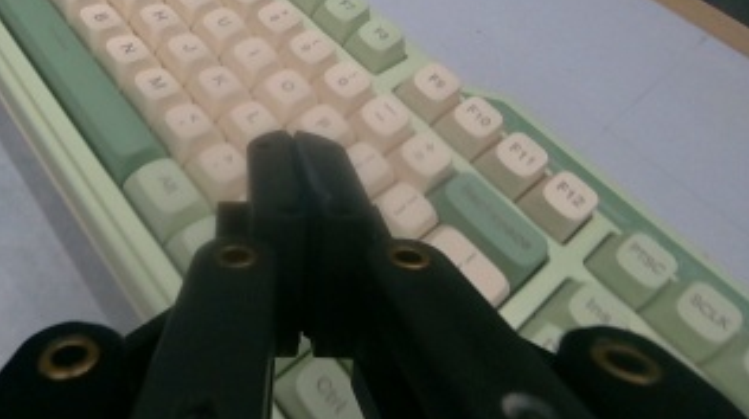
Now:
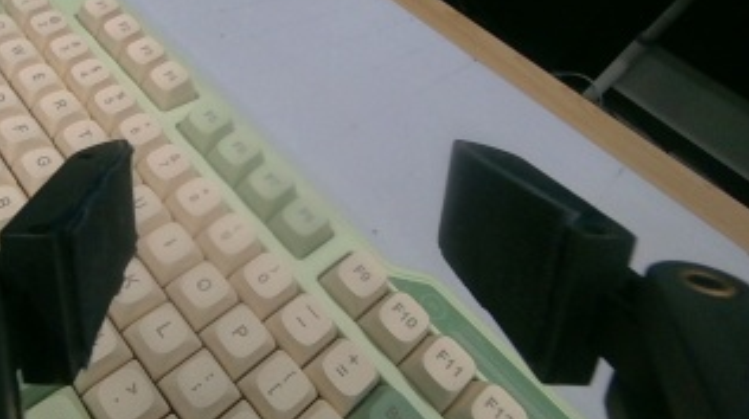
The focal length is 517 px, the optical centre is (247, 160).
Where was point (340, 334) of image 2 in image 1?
[416, 132]
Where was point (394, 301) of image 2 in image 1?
[468, 103]
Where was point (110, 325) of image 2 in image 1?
[204, 113]
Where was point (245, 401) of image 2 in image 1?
hidden
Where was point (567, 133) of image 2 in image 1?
[645, 3]
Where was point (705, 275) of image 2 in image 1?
on the gripper
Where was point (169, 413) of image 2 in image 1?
hidden
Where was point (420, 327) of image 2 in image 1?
[494, 125]
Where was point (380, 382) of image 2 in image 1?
[454, 172]
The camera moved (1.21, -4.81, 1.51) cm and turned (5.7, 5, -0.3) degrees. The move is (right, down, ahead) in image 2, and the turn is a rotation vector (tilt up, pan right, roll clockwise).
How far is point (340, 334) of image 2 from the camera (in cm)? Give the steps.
Match in image 1: (416, 132)
Lens distortion: small
Corrected for the turn = (416, 132) rotated by (-5.7, -5, 0.3) degrees = (367, 184)
Parallax in y = 184 − 334 = -150 px
Pixels from centre = 184 − 160 = 24 px
Depth = (focal length × move down − pixels from centre × move ahead) / parallax = (517 × (-4.81) − 24 × 1.51) / (-150) = (-2486.77 − 36.24) / (-150) = -2523.01 / (-150) = 16.8 cm
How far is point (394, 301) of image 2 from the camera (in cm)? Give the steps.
Match in image 1: (468, 103)
Lens distortion: small
Corrected for the turn = (468, 103) rotated by (-5.7, -5, 0.3) degrees = (415, 157)
Parallax in y = 157 − 301 = -144 px
Pixels from centre = 157 − 160 = -3 px
Depth = (focal length × move down − pixels from centre × move ahead) / parallax = (517 × (-4.81) − (-3) × 1.51) / (-144) = (-2486.77 − (-4.53)) / (-144) = -2482.24 / (-144) = 17.2 cm
